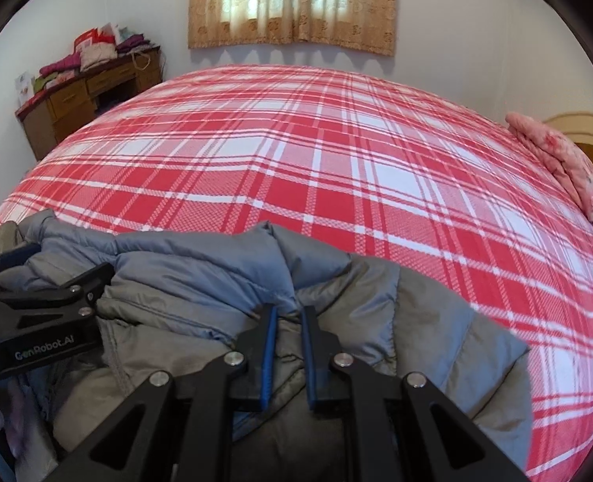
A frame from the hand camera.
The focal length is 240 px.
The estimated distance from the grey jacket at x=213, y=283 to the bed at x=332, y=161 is 169 millimeters.
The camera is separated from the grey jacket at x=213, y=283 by 110 millimeters.
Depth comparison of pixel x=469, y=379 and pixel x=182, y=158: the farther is pixel x=182, y=158.
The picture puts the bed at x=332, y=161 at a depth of 227 millimeters.
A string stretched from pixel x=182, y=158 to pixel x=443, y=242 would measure 258 millimeters.
